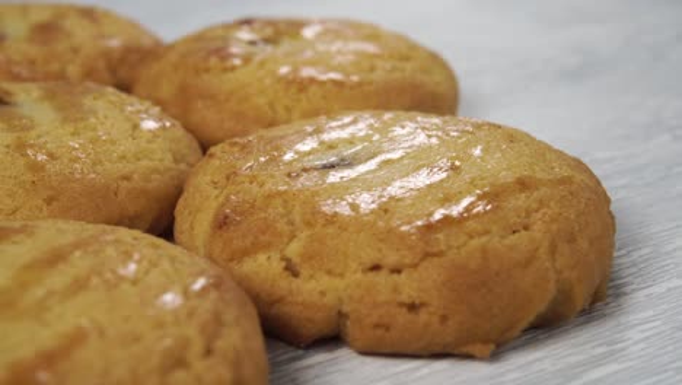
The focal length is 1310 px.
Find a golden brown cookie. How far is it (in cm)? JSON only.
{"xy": [402, 231], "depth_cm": 22.9}
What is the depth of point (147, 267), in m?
0.220
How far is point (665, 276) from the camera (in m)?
0.251
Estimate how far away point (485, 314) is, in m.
0.227
